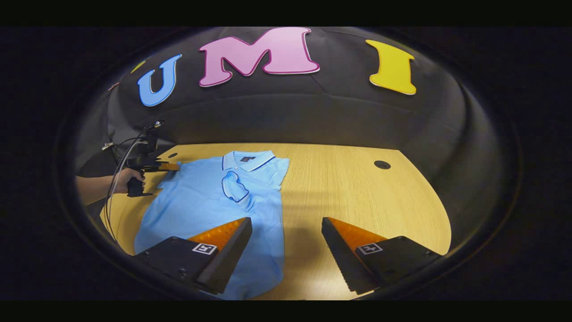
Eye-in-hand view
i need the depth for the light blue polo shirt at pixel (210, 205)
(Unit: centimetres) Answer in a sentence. In this image, the depth of the light blue polo shirt at pixel (210, 205) is roughly 26.5 centimetres.
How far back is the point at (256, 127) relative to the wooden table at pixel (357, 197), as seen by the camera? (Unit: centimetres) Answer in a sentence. The distance from the camera to the point at (256, 127) minus the distance to the wooden table at pixel (357, 197) comes out to 21.7 centimetres.
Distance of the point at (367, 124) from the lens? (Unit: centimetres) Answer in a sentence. The camera sees the point at (367, 124) at a depth of 37.6 centimetres.
